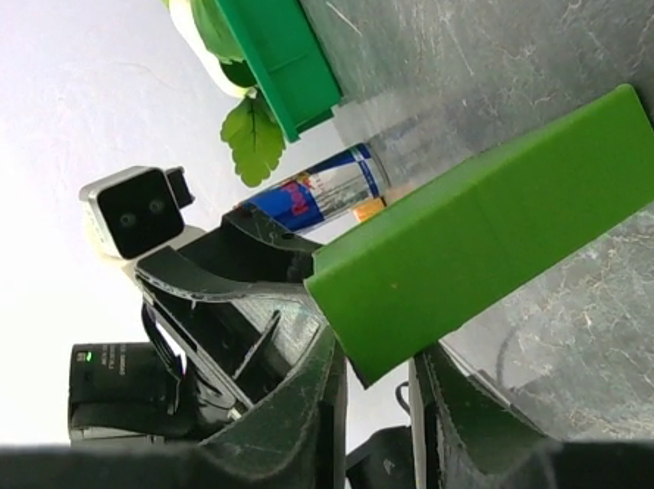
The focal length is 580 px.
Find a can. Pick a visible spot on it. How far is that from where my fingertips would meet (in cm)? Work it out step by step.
Where the fingertips would meet: at (379, 340), depth: about 14.9 cm
Can: at (347, 179), depth: about 50.5 cm
Forward = object depth - fingertip depth = 50.5 - 14.9 = 35.6 cm
Right of the fingertips: about -3.4 cm
Down from the fingertips: about -9.7 cm
Total distance = sqrt(forward^2 + right^2 + down^2) = sqrt(35.6^2 + (-3.4)^2 + (-9.7)^2) = 37.1 cm
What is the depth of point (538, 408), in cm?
37.6
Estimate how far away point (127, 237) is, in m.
0.31
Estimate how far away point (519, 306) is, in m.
0.30
